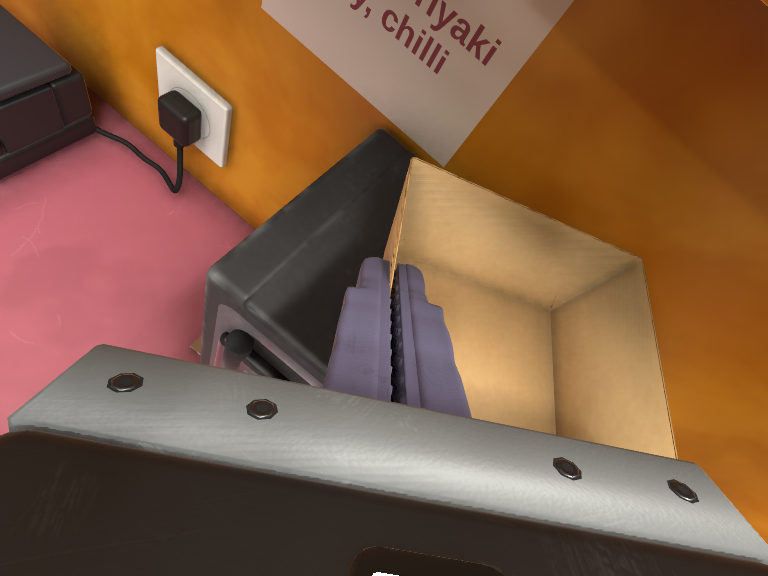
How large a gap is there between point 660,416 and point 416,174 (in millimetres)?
151

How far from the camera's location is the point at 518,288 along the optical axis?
0.811 ft

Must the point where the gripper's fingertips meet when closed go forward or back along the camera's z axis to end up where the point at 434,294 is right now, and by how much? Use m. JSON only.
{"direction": "forward", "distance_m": 0.045}

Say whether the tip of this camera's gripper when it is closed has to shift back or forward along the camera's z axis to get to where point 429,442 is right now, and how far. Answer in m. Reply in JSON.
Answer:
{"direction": "back", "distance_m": 0.117}

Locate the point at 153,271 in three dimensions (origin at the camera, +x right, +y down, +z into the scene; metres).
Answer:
(-0.242, -0.017, 0.451)

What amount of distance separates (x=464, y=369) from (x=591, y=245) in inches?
3.58

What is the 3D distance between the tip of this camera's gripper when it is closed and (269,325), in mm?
71

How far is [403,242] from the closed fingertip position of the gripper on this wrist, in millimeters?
47

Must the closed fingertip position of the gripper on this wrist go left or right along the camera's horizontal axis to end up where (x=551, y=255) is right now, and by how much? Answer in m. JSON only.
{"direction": "right", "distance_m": 0.087}

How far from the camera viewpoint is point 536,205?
288mm

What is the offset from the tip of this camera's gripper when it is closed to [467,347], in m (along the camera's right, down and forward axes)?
(0.042, 0.032, 0.039)

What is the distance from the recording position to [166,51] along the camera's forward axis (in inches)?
15.08

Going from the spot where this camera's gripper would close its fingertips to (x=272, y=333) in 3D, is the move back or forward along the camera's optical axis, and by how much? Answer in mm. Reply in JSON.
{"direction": "forward", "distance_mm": 36}

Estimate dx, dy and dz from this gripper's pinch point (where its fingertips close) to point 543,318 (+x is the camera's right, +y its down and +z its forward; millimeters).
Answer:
(93, 19, 69)

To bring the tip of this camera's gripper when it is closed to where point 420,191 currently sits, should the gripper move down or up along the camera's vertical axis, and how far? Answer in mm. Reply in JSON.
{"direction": "up", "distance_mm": 45}

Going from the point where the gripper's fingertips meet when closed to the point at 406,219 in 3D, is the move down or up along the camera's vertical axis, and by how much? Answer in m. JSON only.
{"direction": "up", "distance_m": 0.034}

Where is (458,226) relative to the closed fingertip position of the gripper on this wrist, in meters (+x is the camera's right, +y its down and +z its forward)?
(0.036, -0.030, 0.030)

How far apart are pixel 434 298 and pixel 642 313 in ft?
0.337

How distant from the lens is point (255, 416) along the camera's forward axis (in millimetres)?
65

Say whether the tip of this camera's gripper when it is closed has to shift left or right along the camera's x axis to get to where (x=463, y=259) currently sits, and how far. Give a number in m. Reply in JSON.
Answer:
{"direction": "right", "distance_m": 0.042}
